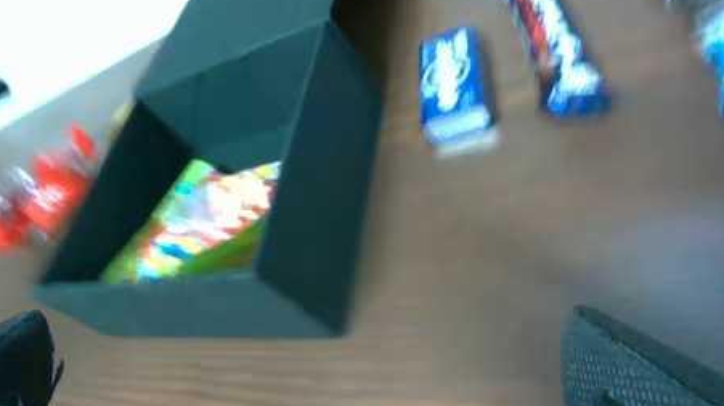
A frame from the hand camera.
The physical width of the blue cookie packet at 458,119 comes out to four centimetres.
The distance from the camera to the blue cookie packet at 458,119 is thirty-one centimetres.
